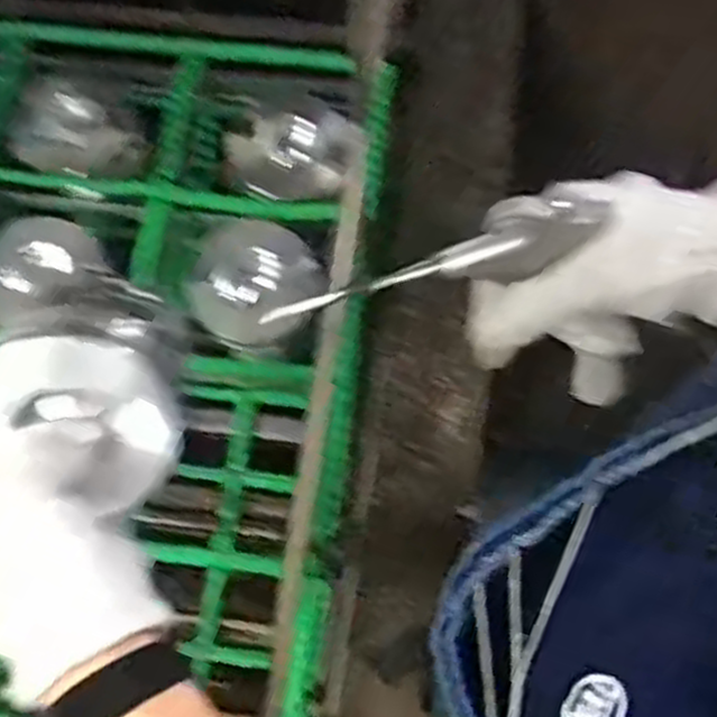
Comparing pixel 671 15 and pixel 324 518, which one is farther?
pixel 324 518

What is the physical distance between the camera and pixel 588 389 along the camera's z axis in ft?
1.574

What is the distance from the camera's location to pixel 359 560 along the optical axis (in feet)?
2.210

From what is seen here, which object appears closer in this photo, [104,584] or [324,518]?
[104,584]

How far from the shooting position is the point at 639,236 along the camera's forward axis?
0.415m

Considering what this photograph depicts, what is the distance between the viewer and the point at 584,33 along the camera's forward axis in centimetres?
65.5

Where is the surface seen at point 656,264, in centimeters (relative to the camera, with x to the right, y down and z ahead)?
(13.9, -4.4, 41.7)

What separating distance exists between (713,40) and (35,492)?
0.542 meters

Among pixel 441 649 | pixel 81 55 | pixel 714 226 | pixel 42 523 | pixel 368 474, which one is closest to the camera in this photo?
pixel 441 649

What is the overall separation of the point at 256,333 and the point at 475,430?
18.2 centimetres

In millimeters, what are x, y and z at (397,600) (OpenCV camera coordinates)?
(28, 176, 661)

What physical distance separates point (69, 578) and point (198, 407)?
13.88 inches

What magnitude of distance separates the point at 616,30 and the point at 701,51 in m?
0.062

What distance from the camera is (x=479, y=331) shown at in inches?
17.92

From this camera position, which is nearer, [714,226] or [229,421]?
[714,226]

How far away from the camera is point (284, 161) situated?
71.9 cm

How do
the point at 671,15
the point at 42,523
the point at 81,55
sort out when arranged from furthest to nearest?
1. the point at 81,55
2. the point at 671,15
3. the point at 42,523

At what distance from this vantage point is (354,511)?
0.680 meters

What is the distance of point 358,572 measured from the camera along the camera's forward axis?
0.673 metres

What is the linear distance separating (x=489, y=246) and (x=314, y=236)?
11.40 inches

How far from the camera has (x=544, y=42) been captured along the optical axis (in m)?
0.679

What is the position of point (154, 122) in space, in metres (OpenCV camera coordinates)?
(-0.186, -0.214, 0.803)
